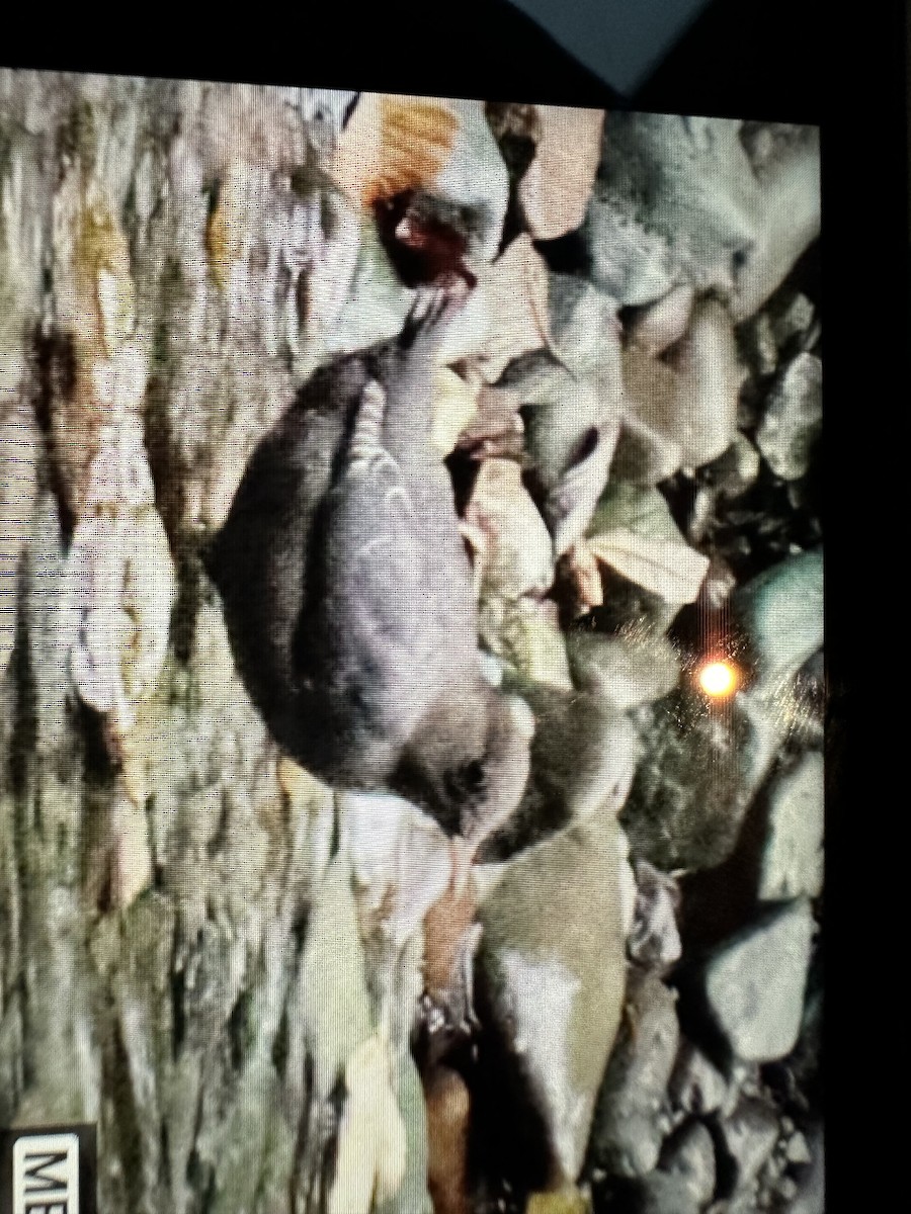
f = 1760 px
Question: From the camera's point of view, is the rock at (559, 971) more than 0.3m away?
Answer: yes

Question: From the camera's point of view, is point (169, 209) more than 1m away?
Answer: no

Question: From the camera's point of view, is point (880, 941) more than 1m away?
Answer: no

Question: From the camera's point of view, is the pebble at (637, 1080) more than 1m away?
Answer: no

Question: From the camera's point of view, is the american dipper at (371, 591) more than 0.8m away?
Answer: no

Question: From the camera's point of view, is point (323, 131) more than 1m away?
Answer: no

